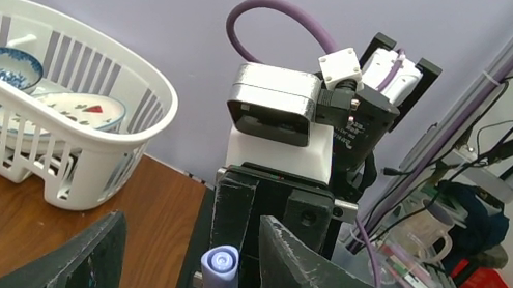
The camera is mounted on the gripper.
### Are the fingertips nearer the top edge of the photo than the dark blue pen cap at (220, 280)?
yes

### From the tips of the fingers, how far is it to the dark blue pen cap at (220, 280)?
about 28 mm

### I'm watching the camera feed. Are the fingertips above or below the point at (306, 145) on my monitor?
below

